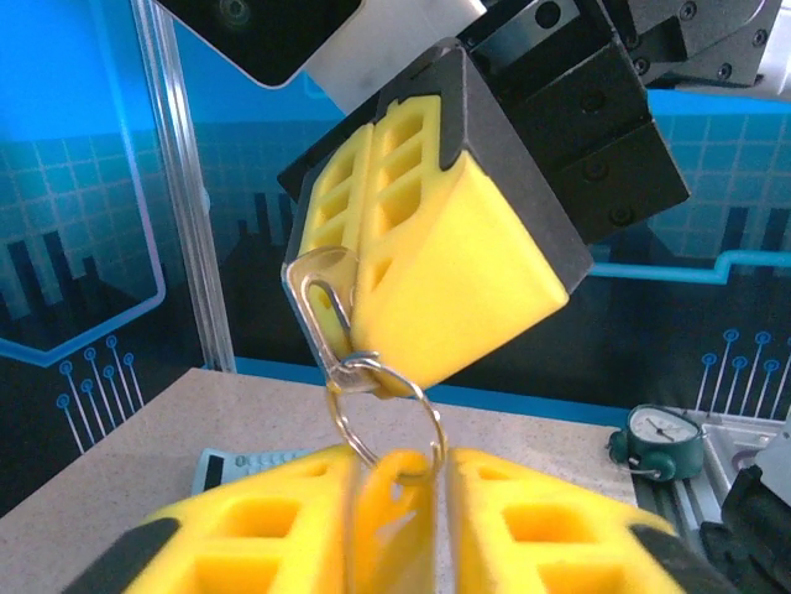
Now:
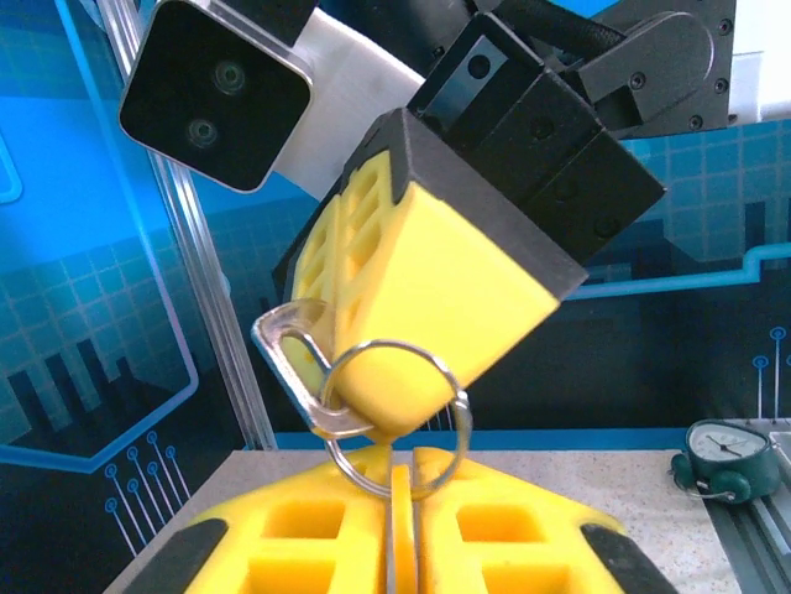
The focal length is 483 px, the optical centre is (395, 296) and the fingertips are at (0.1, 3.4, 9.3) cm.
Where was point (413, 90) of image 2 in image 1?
[470, 19]
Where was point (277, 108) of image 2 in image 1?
[319, 4]
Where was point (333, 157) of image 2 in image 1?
[365, 68]
